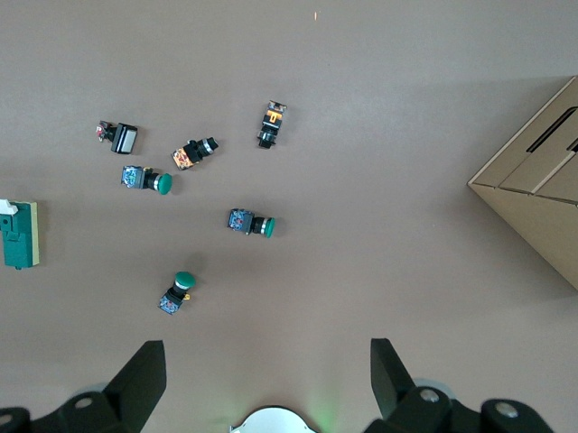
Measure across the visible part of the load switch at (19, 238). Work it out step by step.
Physical size ≈ 12.4 cm
Opposite edges: (18, 201), (21, 269)
Size in pixels = √((21 − 18)² + (269 − 201)²) = 68 px
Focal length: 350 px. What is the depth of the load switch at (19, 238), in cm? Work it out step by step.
Depth = focal length × physical size ÷ size in pixels = 350 × 12.4 ÷ 68 = 63.8 cm
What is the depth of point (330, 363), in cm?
68.9
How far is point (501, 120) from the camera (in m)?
0.59
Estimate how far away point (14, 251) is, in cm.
62.6
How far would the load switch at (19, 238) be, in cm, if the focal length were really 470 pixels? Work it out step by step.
Depth = focal length × physical size ÷ size in pixels = 470 × 12.4 ÷ 68 = 85.7 cm
